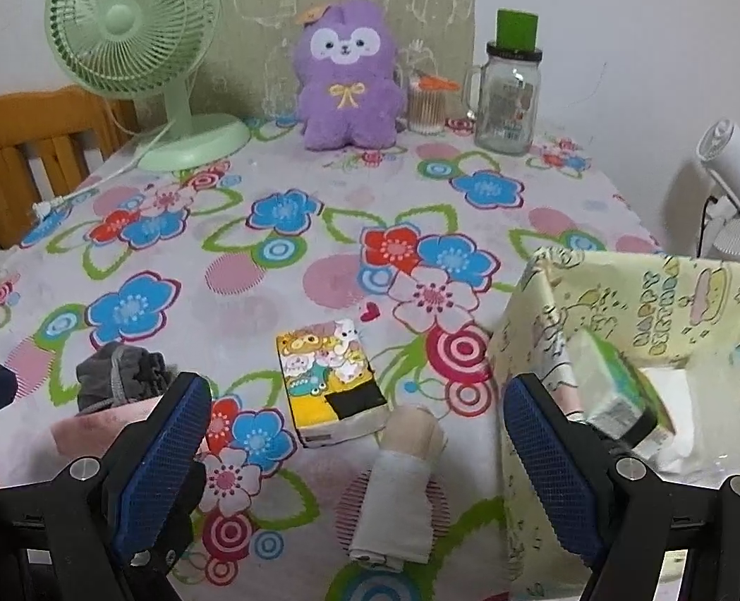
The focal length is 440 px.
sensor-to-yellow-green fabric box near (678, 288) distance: 8.2 inches.
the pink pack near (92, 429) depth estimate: 8.0 inches.
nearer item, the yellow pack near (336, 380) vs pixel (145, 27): The yellow pack near (336, 380).
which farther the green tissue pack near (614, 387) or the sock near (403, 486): The sock.
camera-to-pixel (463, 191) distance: 17.7 inches.
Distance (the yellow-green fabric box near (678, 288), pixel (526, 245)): 7.0 inches.
